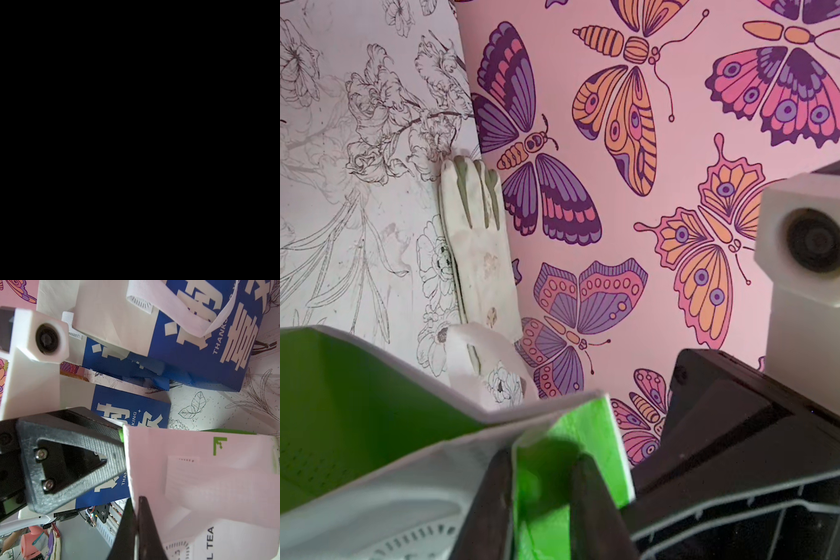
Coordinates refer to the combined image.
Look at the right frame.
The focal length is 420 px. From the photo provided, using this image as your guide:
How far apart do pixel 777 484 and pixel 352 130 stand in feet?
1.284

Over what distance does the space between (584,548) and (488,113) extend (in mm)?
617

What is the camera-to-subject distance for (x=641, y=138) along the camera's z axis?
0.550 meters

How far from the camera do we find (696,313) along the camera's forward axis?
589mm

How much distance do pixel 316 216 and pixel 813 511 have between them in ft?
1.153

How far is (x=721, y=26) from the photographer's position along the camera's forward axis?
19.11 inches

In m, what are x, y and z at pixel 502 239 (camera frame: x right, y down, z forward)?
(-0.083, -0.055, 0.579)

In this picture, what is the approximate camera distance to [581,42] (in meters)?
0.541

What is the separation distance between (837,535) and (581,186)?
0.511m

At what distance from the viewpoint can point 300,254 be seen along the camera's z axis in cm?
31.1

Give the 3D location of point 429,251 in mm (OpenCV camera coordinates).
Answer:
(-147, -32, 459)

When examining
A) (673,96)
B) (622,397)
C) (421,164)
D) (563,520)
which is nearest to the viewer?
(563,520)

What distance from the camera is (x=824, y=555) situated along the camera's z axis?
0.126 metres

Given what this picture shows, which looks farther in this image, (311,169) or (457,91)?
(457,91)

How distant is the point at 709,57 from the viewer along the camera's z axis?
1.635 feet

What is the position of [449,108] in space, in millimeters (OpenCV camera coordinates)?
(-143, -209, 515)

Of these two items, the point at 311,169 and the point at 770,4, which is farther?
the point at 770,4

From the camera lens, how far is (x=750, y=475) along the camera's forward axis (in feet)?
0.389

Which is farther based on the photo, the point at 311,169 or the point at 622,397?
the point at 622,397

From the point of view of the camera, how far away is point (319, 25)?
0.332m

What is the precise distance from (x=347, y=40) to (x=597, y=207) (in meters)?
0.357

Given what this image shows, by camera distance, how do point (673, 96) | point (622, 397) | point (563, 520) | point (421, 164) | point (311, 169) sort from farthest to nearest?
1. point (622, 397)
2. point (673, 96)
3. point (421, 164)
4. point (311, 169)
5. point (563, 520)

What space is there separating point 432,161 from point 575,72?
234 mm
